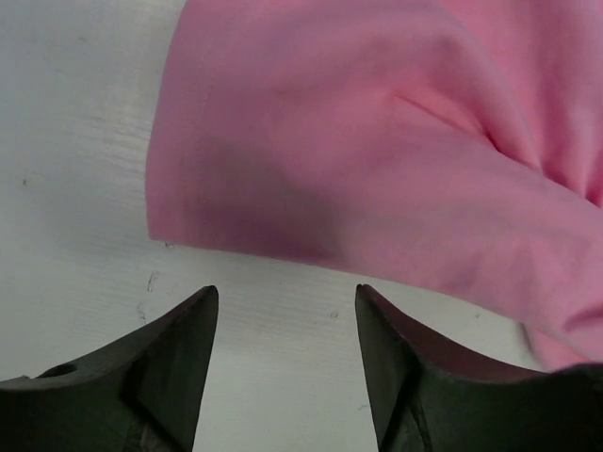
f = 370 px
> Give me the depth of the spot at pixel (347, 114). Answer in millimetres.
145 millimetres
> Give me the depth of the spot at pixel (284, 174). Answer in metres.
0.146 metres
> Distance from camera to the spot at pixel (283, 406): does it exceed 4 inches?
yes
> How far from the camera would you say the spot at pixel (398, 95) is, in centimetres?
15.3 centimetres
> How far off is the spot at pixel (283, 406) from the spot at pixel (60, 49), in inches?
8.3 inches
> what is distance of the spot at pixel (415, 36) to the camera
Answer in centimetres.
13.2 centimetres
